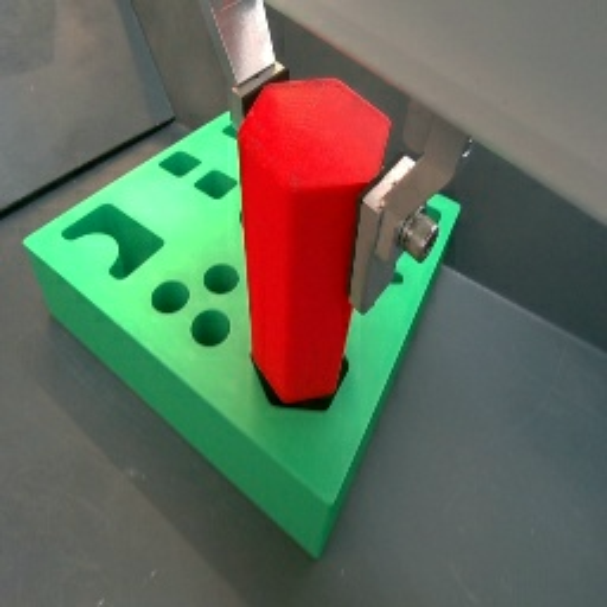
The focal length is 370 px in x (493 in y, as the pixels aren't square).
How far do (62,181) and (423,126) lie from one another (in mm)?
376

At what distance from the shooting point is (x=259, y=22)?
0.430 ft

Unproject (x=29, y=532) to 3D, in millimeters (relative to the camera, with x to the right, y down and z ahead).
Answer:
(-137, 88, 187)

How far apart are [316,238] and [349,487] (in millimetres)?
132

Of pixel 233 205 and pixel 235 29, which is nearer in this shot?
pixel 235 29

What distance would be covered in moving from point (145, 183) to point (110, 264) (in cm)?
7.3

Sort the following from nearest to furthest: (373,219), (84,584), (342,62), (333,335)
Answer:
(373,219) → (333,335) → (84,584) → (342,62)

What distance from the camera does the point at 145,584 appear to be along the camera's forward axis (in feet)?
0.587

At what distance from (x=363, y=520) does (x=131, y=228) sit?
212 mm

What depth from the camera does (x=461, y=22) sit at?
6.2 centimetres

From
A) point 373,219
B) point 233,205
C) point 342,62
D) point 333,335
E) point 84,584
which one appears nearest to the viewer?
point 373,219

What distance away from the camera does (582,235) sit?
0.921 feet

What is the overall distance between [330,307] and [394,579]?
0.400 ft

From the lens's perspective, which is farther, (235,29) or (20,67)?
(20,67)

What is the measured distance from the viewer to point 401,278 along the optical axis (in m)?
0.248

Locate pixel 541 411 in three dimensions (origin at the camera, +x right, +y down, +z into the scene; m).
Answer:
(0.172, 0.057, 0.257)

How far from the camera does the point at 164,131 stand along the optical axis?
0.437 m

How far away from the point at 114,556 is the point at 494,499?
0.212 metres

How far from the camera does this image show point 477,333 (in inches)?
11.61

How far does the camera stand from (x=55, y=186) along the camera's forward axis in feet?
1.170

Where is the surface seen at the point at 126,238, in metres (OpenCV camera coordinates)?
(-0.126, -0.036, 0.274)

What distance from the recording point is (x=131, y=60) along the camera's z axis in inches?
16.78

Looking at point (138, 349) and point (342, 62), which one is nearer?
point (138, 349)
